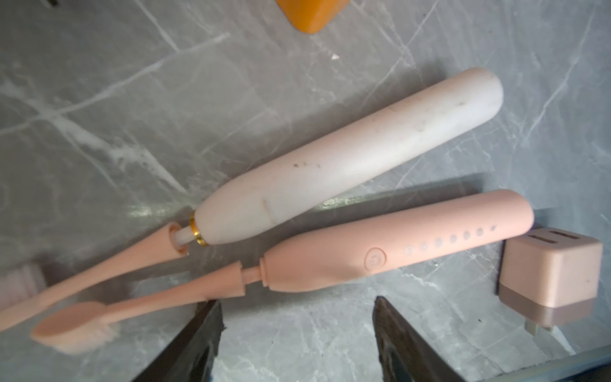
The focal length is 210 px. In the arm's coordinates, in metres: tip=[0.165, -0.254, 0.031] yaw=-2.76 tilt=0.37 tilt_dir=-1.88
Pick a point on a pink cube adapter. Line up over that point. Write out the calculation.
Pink cube adapter: at (548, 274)
Spot straight below the gripper: (290, 283)
Error right in the picture ≈ 0.138 m
Error up in the picture ≈ 0.001 m
Picture right, in the arm's axes = (cos(yaw), sin(yaw)) = (cos(-2.76), sin(-2.76)) = (-0.928, -0.372)
Picture up, in the arm's axes = (-sin(yaw), cos(yaw)) = (0.372, -0.928)
Move = error right × picture right + error up × picture up = 0.138 × (-0.928, -0.372) + 0.001 × (0.372, -0.928) = (-0.128, -0.052) m
Goal = tip + move = (0.165, -0.254) + (-0.128, -0.052) = (0.037, -0.306) m
Length of the move = √((-0.128)² + (-0.052)²) = 0.138 m
Already lined up (within 0.02 m)? 0.138 ≥ 0.02, so no
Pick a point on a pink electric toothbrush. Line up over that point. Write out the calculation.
Pink electric toothbrush: at (397, 251)
Spot straight below the gripper: (290, 283)
Error right in the picture ≈ 0.044 m
Error up in the picture ≈ 0.022 m
Picture right, in the arm's axes = (cos(yaw), sin(yaw)) = (cos(-2.76), sin(-2.76)) = (-0.928, -0.372)
Picture up, in the arm's axes = (-sin(yaw), cos(yaw)) = (0.372, -0.928)
Move = error right × picture right + error up × picture up = 0.044 × (-0.928, -0.372) + 0.022 × (0.372, -0.928) = (-0.033, -0.037) m
Goal = tip + move = (0.165, -0.254) + (-0.033, -0.037) = (0.132, -0.291) m
Length of the move = √((-0.033)² + (-0.037)²) = 0.050 m
Already lined up (within 0.02 m)? 0.050 ≥ 0.02, so no
